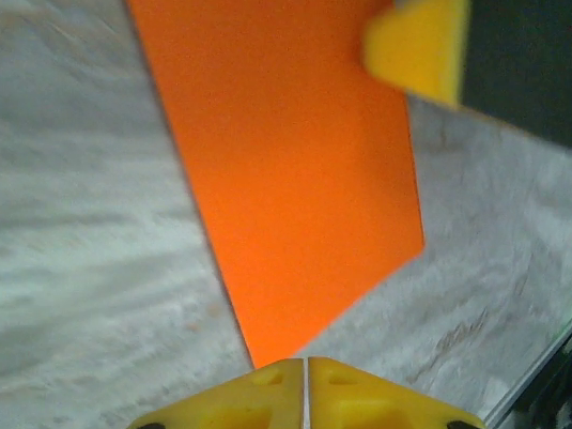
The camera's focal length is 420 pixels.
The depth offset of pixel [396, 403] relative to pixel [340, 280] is -9 cm.
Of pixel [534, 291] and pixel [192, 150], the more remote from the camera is pixel [534, 291].
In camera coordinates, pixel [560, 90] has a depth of 11 cm.
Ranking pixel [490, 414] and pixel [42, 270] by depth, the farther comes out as pixel [490, 414].
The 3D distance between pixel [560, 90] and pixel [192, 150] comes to 10 cm.
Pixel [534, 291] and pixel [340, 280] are 20 cm apart.
